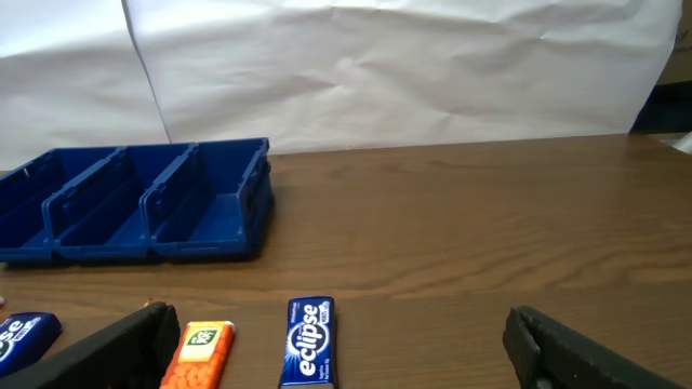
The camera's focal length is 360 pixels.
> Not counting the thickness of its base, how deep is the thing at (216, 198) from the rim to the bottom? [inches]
3.1 inches
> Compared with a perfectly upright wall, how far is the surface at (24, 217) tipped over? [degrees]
2 degrees
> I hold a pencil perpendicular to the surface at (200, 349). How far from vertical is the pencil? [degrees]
1 degree
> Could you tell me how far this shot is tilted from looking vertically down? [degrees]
60 degrees
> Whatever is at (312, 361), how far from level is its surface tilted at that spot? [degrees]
4 degrees
